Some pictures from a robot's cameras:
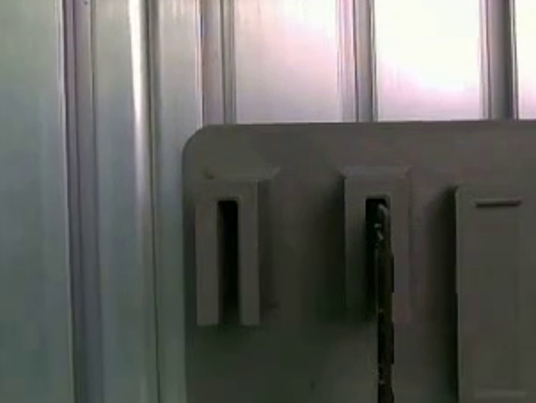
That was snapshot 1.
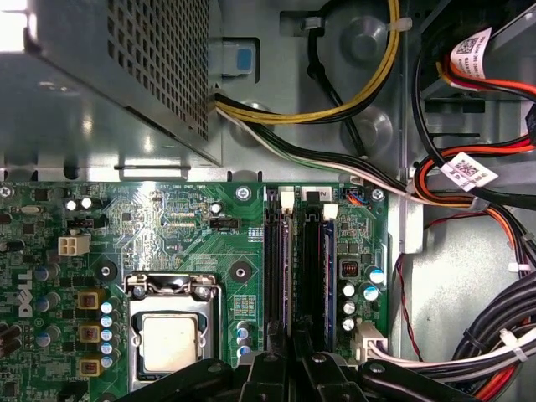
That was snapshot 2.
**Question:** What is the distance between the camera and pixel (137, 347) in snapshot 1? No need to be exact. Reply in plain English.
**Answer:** Looking through the camera, pixel (137, 347) in snapshot 1 is about 21 cm away.

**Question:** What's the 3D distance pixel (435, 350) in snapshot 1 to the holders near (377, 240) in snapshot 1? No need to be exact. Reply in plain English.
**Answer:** Measured point to point, pixel (435, 350) in snapshot 1 and the holders near (377, 240) in snapshot 1 are 4 cm apart.

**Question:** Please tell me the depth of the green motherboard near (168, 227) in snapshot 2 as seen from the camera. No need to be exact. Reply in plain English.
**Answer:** The green motherboard near (168, 227) in snapshot 2 appears at a camera distance of 18 cm.

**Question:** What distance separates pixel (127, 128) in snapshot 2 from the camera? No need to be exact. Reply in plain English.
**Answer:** The range from the camera to pixel (127, 128) in snapshot 2 is 9 cm.

